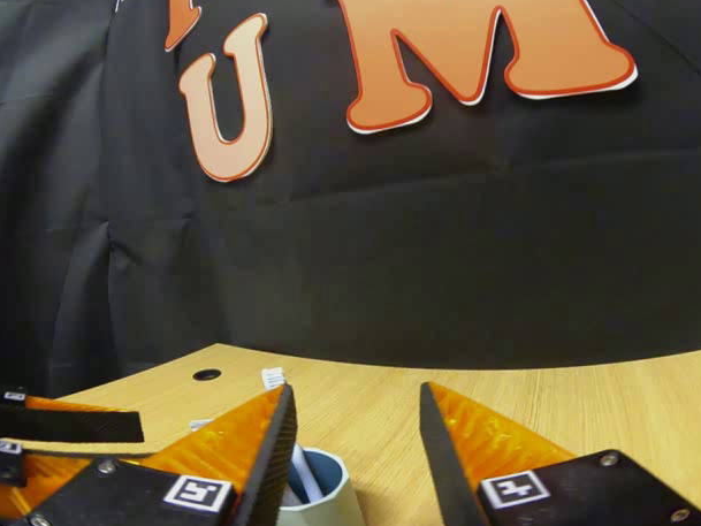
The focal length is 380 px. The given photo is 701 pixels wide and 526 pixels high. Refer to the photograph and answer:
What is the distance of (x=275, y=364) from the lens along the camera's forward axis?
2.184 ft

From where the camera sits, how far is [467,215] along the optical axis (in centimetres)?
42.2

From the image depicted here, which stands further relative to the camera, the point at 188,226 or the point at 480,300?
the point at 188,226

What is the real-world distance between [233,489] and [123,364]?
3.296 feet

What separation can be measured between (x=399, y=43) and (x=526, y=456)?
0.468 m

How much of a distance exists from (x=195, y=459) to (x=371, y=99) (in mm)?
459

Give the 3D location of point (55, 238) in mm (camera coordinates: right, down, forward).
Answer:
(-748, -46, 713)

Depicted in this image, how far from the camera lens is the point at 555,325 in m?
0.412

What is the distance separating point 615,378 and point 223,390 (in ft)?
1.968

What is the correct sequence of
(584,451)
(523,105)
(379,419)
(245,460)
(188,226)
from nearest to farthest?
(245,460) < (584,451) < (523,105) < (379,419) < (188,226)

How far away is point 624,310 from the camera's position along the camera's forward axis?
35.6 cm

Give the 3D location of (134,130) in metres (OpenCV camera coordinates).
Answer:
(-0.514, -0.341, 0.707)

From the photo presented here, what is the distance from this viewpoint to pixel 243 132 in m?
0.569

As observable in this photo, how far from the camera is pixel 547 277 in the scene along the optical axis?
0.397m

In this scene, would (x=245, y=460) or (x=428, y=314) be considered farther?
(x=428, y=314)

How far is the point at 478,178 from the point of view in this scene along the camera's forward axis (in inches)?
15.70

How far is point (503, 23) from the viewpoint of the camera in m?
0.298

